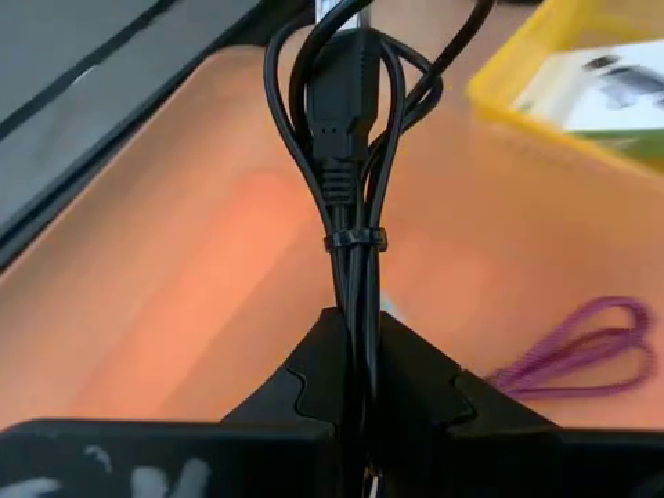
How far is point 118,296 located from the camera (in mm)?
192

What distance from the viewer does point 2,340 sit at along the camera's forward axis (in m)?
0.144

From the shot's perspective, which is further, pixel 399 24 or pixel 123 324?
pixel 399 24

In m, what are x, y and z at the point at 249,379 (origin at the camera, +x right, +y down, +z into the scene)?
(-0.035, 0.055, 0.187)

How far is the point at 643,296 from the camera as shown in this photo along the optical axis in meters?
0.214

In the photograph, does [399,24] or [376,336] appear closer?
[376,336]

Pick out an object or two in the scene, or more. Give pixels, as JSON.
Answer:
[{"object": "purple cable", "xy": [574, 345]}, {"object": "tie", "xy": [357, 242]}, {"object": "bundled black cable", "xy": [339, 125]}]

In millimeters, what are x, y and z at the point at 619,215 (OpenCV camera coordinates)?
(118, -14, 192)

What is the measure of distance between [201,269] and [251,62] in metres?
0.101

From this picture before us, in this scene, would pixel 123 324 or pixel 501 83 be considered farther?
pixel 501 83

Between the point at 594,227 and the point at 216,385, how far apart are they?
17.5 cm

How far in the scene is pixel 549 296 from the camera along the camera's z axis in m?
0.215

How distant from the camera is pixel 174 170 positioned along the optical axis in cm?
20.9

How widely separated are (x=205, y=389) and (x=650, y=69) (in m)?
0.260

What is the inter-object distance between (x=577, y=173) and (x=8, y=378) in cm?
22.7

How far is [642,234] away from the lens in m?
0.193

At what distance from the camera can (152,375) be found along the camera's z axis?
0.184m

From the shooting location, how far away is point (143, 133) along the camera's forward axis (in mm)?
183
